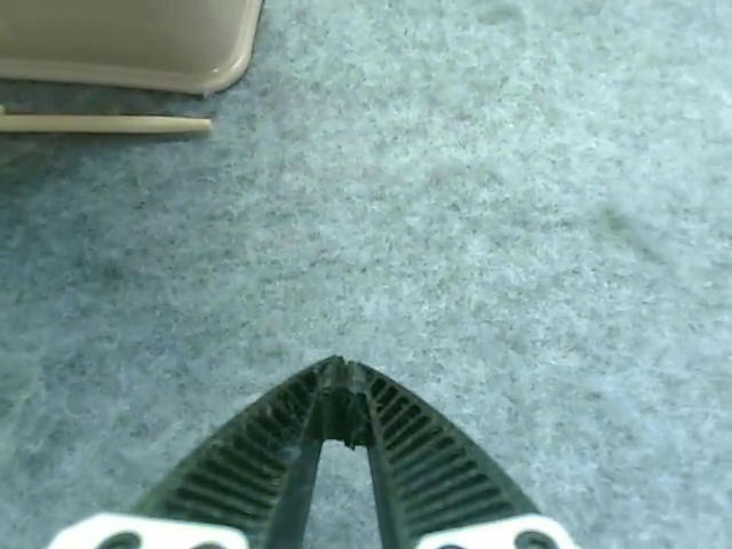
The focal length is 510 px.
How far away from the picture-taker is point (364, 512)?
14.0 cm

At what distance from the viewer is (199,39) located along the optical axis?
17.3 centimetres

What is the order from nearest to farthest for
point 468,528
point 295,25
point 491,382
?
point 468,528, point 491,382, point 295,25

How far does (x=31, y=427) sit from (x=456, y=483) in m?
0.123

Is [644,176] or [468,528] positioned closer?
[468,528]

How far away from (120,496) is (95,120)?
0.122 metres

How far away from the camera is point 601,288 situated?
0.553 ft

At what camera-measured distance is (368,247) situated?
0.169 metres

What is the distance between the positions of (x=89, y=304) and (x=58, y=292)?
0.034ft

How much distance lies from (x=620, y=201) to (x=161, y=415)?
164 millimetres

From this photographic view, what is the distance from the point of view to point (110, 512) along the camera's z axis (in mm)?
137

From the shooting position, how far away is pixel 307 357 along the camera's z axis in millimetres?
154

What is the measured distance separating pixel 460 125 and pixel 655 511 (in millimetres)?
138

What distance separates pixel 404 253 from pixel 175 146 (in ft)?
0.288

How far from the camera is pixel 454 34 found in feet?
0.677

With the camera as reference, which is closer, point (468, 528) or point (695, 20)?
point (468, 528)

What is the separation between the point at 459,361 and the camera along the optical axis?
0.515 ft

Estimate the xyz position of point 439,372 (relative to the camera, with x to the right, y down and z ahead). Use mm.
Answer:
(18, 29, 156)

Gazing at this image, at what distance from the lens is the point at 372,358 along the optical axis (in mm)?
156

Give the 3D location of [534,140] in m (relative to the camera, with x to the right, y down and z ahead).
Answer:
(0.057, -0.050, 0.189)

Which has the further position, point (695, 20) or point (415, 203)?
point (695, 20)

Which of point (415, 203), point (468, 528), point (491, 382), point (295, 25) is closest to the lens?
point (468, 528)

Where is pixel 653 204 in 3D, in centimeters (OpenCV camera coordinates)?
(9.6, -2.5, 18.2)
